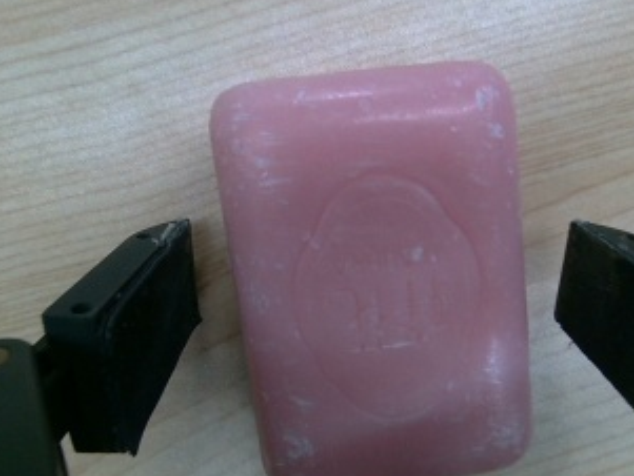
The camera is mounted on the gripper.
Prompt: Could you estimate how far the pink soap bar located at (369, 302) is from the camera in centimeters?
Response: Approximately 7.7 cm.

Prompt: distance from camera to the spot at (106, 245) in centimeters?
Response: Approximately 10.4 cm.

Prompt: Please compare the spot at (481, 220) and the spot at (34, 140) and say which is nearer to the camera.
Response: The spot at (481, 220).

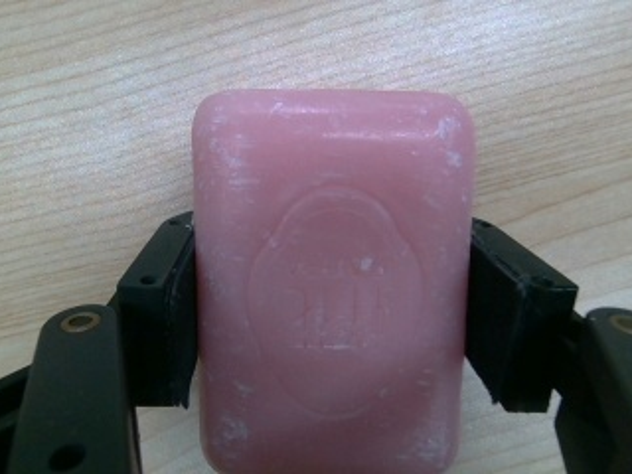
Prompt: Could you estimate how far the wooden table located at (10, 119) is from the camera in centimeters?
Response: Approximately 9.7 cm.

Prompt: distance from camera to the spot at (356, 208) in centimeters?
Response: Approximately 7.0 cm.

